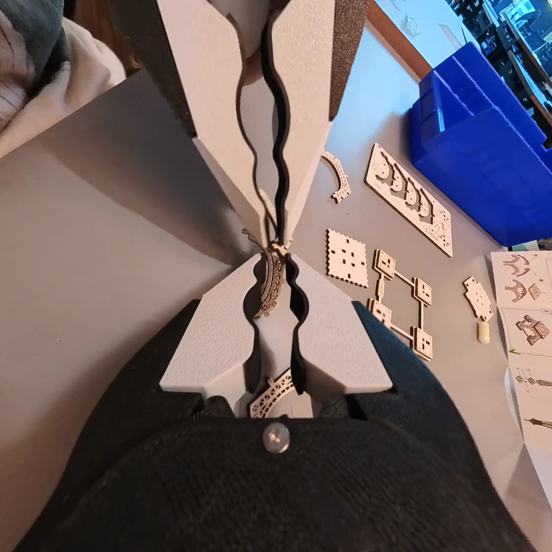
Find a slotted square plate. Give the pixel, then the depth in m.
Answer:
[346,258], 0.211 m

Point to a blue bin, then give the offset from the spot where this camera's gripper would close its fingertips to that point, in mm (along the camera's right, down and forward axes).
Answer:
(484, 149), offset (273, -151, 151)

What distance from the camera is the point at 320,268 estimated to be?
0.195 metres

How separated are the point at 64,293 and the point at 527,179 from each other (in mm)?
513

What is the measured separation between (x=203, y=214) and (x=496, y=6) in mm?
7084

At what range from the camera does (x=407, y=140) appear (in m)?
0.379

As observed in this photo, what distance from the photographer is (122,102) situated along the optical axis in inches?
6.16

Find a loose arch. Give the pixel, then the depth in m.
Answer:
[339,176], 0.247 m

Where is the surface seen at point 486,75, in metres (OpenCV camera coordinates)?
(0.356, -0.339, 0.391)

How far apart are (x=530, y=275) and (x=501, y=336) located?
10.7 cm

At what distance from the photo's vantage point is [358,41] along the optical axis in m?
0.093

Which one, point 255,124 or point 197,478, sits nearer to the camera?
point 197,478

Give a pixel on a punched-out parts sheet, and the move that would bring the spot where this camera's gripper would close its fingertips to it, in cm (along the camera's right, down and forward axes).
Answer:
(409, 200), offset (17.7, -8.6, 15.5)

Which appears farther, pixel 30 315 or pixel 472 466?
pixel 30 315

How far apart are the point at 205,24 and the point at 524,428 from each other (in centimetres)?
43.5

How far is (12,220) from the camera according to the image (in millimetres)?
109

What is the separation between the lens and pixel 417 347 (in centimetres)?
21.3

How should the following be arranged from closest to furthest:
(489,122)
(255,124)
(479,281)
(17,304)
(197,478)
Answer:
1. (197,478)
2. (17,304)
3. (255,124)
4. (489,122)
5. (479,281)

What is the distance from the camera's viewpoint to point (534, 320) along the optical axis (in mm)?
308

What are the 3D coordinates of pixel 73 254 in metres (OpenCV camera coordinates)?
(-0.102, -0.011, 0.117)

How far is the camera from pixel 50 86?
0.165 meters
